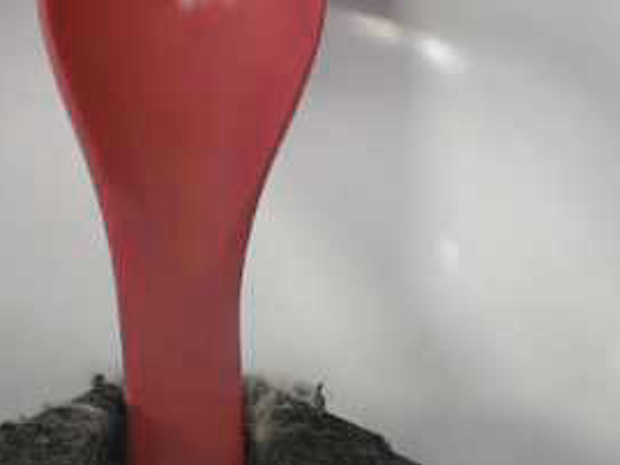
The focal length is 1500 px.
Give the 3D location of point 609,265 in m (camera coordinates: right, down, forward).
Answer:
(0.040, 0.005, 0.204)

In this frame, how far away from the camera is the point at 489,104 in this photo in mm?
218

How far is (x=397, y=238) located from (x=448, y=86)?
2.4 cm

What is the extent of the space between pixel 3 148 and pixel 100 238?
0.020 meters

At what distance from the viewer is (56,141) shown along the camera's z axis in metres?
0.228

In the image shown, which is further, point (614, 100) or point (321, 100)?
point (321, 100)

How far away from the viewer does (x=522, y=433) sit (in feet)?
0.694

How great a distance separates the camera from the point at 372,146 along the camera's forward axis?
0.749 feet

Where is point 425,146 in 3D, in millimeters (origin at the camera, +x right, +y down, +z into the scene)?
(17, -13, 226)

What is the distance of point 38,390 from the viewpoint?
0.759 feet

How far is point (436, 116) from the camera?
0.734 feet

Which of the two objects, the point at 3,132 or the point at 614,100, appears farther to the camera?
the point at 3,132

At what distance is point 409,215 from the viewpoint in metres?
0.228

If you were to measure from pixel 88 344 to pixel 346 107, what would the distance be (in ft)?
0.177

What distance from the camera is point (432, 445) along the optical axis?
0.724 feet

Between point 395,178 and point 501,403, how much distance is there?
1.49 inches

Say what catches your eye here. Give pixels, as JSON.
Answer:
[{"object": "spoon", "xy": [178, 56]}]
